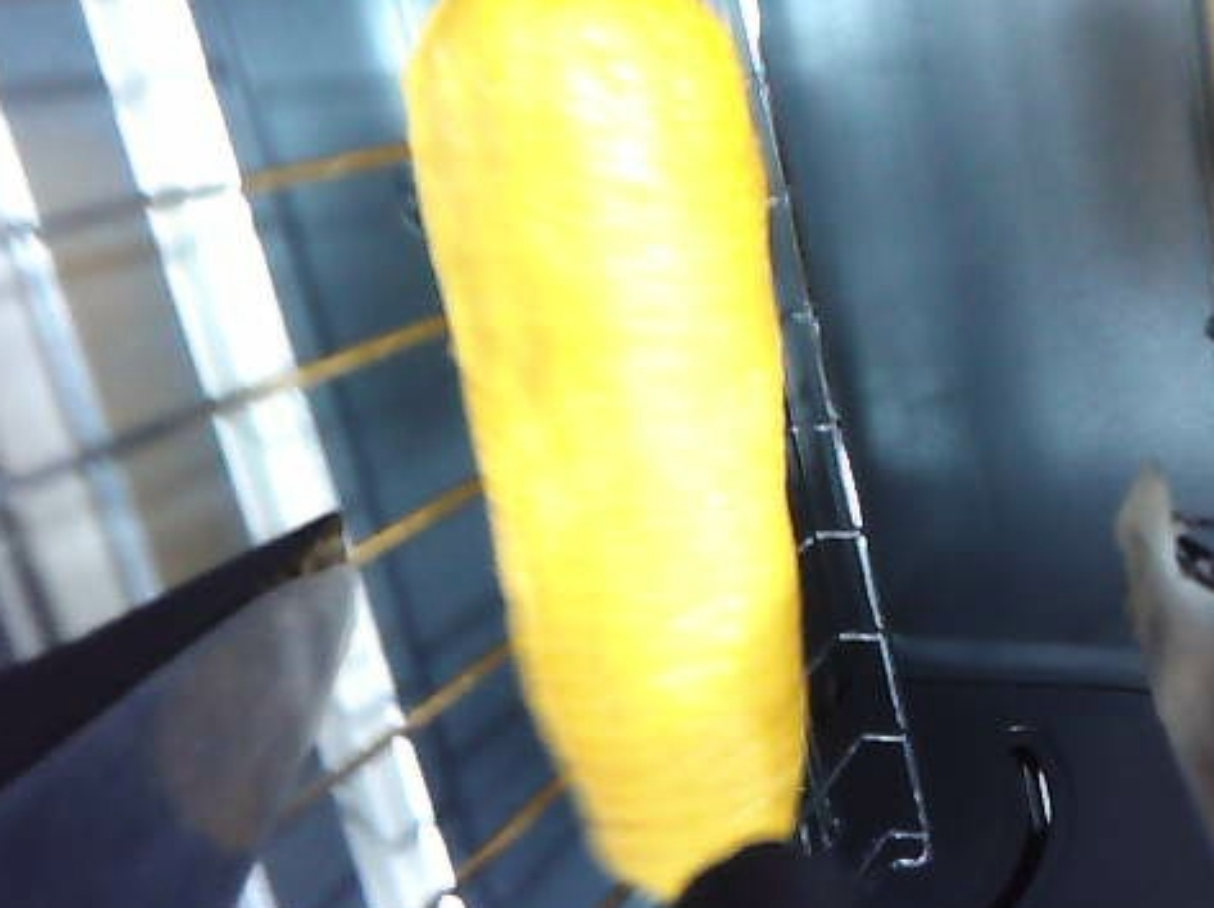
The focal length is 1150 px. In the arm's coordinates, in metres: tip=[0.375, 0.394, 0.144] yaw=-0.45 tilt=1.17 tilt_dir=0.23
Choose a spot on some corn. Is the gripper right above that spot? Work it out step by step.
Corn: pixel (614, 432)
Where the gripper would land: (748, 545)
Gap right in the picture: about -0.015 m
Gap up in the picture: about 0.011 m
Picture right, in the arm's axes = (cos(yaw), sin(yaw)) = (cos(-0.45), sin(-0.45)) = (0.900, -0.435)
Picture up, in the arm's axes = (-sin(yaw), cos(yaw)) = (0.435, 0.900)
Move = gap right * picture right + gap up * picture up = -0.015 * (0.900, -0.435) + 0.011 * (0.435, 0.900) = (-0.009, 0.016) m
Goal = tip + move = (0.375, 0.394) + (-0.009, 0.016) = (0.366, 0.410) m
Distance to move = sqrt((-0.009)^2 + 0.016^2) = 0.018 m
Lined up (within 0.02 m)? 0.018 < 0.02, so yes
